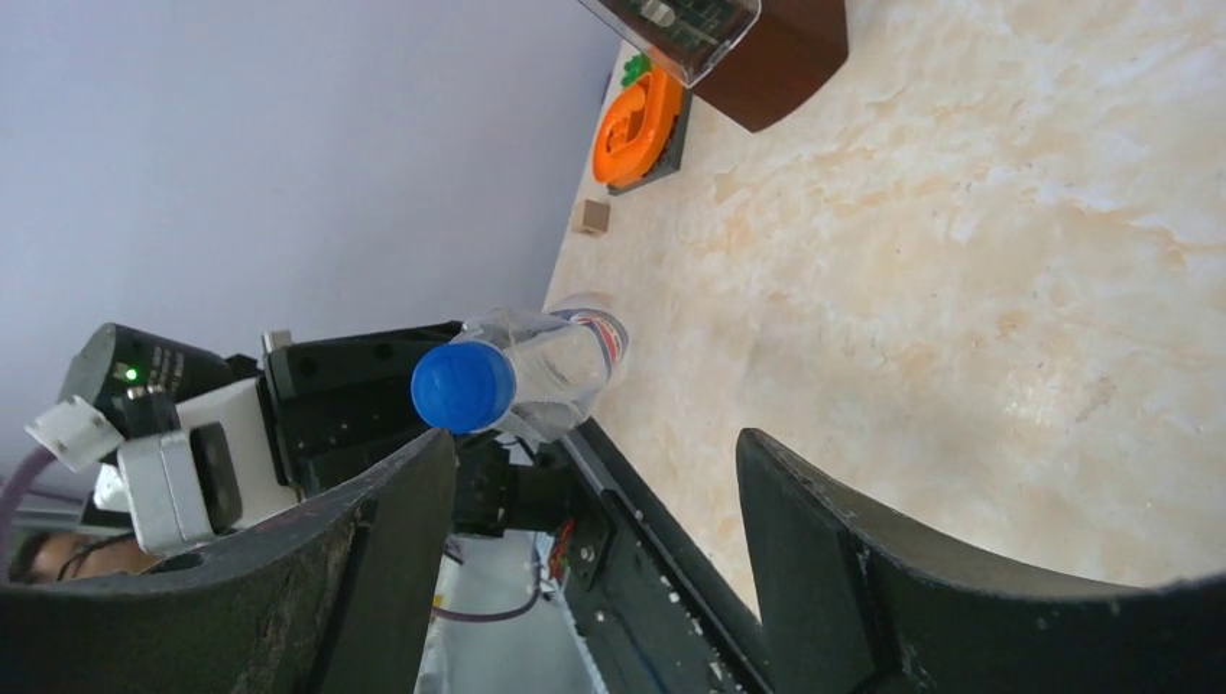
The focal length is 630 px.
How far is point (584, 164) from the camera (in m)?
0.830
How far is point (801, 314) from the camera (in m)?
0.387
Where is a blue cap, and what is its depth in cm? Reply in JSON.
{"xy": [461, 386], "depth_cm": 19.6}
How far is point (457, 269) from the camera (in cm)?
81.3
